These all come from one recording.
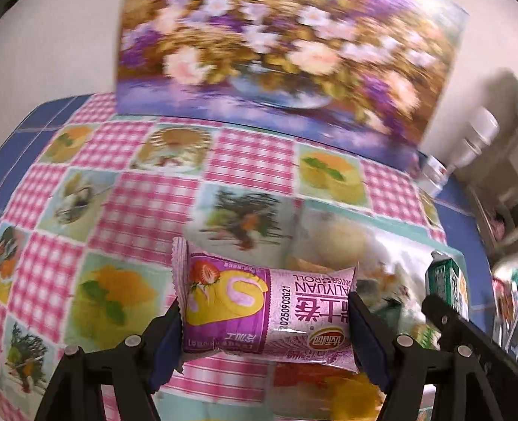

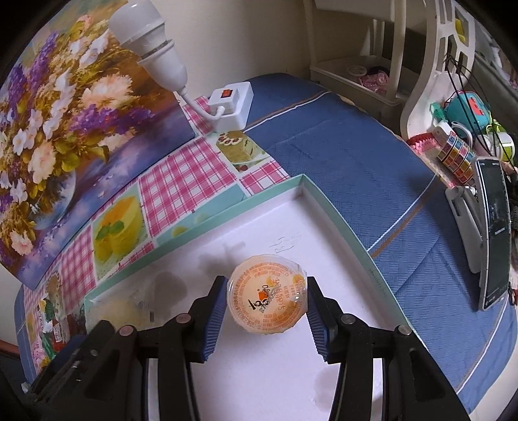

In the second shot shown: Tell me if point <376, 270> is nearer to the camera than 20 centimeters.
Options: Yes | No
Yes
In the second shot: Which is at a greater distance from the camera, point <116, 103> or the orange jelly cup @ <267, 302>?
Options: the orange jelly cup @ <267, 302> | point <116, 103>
point <116, 103>
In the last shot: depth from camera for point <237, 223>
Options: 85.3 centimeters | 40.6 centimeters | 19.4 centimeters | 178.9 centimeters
19.4 centimeters
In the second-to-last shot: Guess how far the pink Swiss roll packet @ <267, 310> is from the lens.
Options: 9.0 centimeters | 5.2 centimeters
9.0 centimeters
